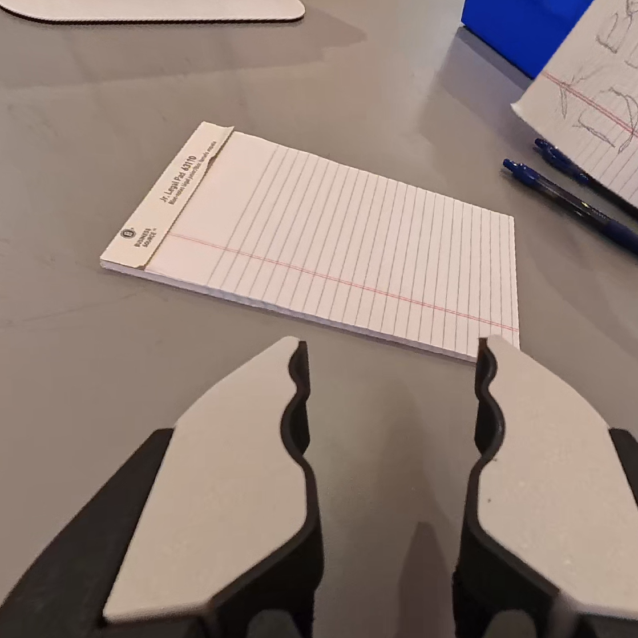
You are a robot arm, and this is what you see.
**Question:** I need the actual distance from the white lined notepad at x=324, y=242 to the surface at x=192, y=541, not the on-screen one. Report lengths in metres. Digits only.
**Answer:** 0.208

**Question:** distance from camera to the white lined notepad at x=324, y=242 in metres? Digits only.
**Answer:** 0.263

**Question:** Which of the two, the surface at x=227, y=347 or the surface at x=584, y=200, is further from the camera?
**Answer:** surface at x=584, y=200

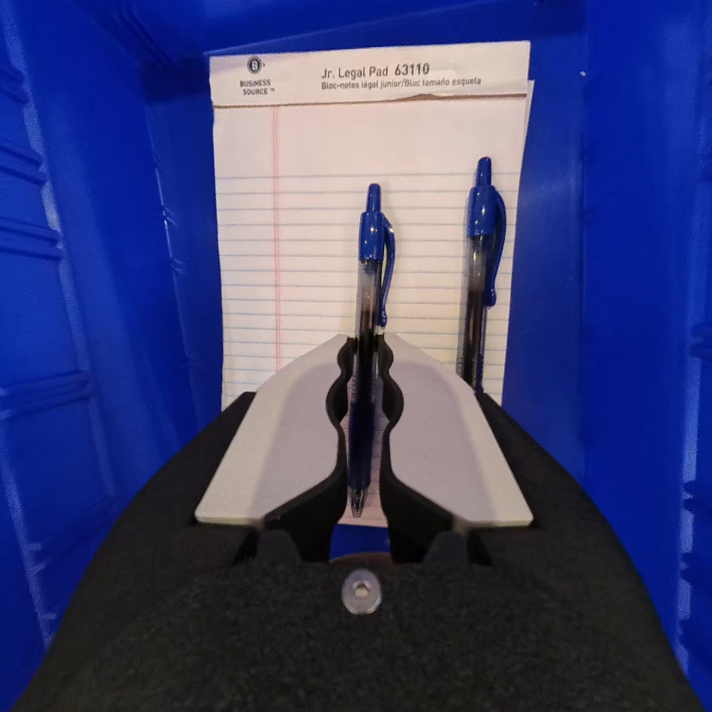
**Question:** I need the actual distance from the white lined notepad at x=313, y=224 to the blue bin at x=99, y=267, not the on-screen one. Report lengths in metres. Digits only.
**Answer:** 0.082

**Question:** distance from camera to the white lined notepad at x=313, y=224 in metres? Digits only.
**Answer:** 0.146

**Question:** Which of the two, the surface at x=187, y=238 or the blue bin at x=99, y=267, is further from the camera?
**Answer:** surface at x=187, y=238

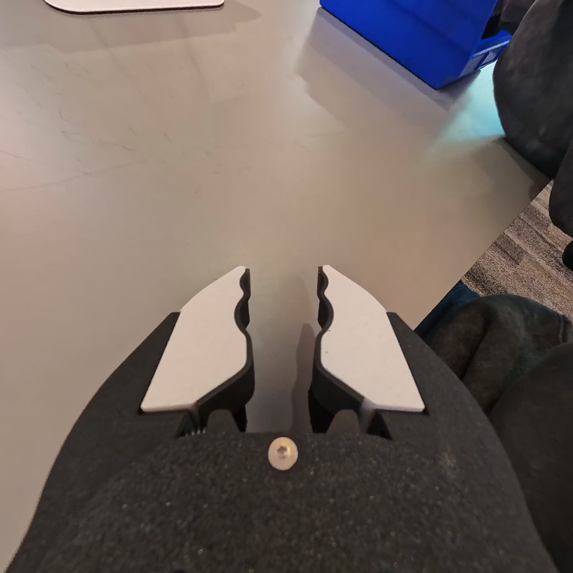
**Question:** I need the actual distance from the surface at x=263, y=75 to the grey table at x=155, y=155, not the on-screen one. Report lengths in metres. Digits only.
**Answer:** 0.190

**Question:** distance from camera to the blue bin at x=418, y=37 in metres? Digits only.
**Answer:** 0.346

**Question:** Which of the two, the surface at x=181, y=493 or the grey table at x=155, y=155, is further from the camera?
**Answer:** grey table at x=155, y=155

